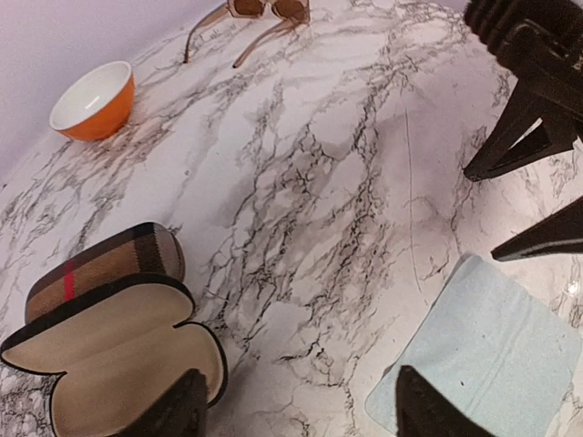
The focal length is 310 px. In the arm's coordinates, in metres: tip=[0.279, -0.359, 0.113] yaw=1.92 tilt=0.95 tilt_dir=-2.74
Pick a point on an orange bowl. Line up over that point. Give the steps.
Orange bowl: pixel (93, 100)
Going straight down, the gripper lands at: (312, 384)
Offset right in the image ≈ -0.266 m
Offset up in the image ≈ 0.295 m
Image right, in the arm's axes = (cos(yaw), sin(yaw)) = (cos(1.92), sin(1.92)) = (-0.342, 0.940)
Image up, in the arm's axes = (-sin(yaw), cos(yaw)) = (-0.940, -0.342)
Move = offset right × image right + offset up × image up = -0.266 × (-0.342, 0.940) + 0.295 × (-0.940, -0.342) = (-0.186, -0.351) m
Goal = tip + move = (0.279, -0.359) + (-0.186, -0.351) = (0.093, -0.710) m
Length of the move = √((-0.186)² + (-0.351)²) = 0.397 m
Lined up before the move (within 0.02 m)? 0.397 ≥ 0.02, so no
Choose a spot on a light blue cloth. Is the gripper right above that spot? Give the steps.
Light blue cloth: pixel (483, 355)
Going straight down, the gripper lands at: (312, 384)
Offset right in the image ≈ 0.119 m
Offset up in the image ≈ 0.007 m
Image right, in the arm's axes = (cos(yaw), sin(yaw)) = (cos(1.92), sin(1.92)) = (-0.342, 0.940)
Image up, in the arm's axes = (-sin(yaw), cos(yaw)) = (-0.940, -0.342)
Move = offset right × image right + offset up × image up = 0.119 × (-0.342, 0.940) + 0.007 × (-0.940, -0.342) = (-0.047, 0.109) m
Goal = tip + move = (0.279, -0.359) + (-0.047, 0.109) = (0.232, -0.250) m
Length of the move = √((-0.047)² + 0.109²) = 0.119 m
Lined up (within 0.02 m)? 0.119 ≥ 0.02, so no
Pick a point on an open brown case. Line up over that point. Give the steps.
Open brown case: pixel (109, 355)
Going straight down, the gripper lands at: (312, 384)
Offset right in the image ≈ -0.146 m
Offset up in the image ≈ 0.008 m
Image right, in the arm's axes = (cos(yaw), sin(yaw)) = (cos(1.92), sin(1.92)) = (-0.342, 0.940)
Image up, in the arm's axes = (-sin(yaw), cos(yaw)) = (-0.940, -0.342)
Move = offset right × image right + offset up × image up = -0.146 × (-0.342, 0.940) + 0.008 × (-0.940, -0.342) = (0.042, -0.140) m
Goal = tip + move = (0.279, -0.359) + (0.042, -0.140) = (0.321, -0.499) m
Length of the move = √(0.042² + (-0.140)²) = 0.146 m
Lined up before the move (within 0.02 m)? 0.146 ≥ 0.02, so no
